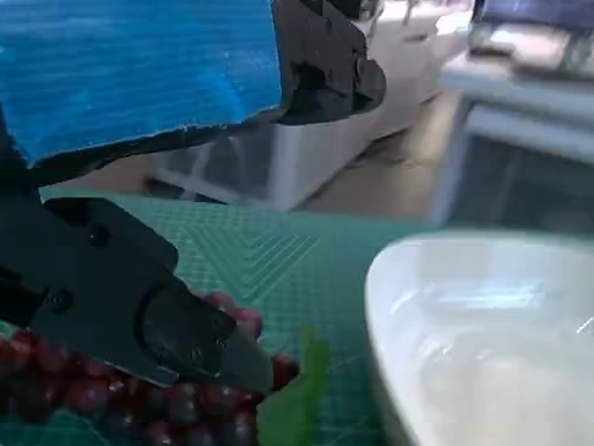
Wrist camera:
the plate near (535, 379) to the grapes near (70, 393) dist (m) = 0.3
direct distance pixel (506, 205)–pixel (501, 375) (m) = 1.4
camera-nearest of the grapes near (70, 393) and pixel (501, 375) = grapes near (70, 393)
